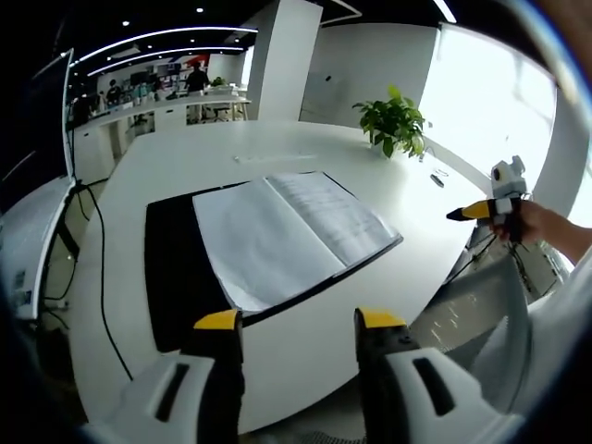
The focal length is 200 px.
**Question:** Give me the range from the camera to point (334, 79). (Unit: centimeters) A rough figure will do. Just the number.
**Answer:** 268

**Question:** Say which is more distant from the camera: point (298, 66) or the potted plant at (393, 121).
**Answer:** point (298, 66)

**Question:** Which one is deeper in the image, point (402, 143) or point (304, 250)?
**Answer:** point (402, 143)

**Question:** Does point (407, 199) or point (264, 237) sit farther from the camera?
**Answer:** point (407, 199)

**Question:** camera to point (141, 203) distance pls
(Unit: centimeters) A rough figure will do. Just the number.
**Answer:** 33

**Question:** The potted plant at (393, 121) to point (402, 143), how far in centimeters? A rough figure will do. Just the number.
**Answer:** 16

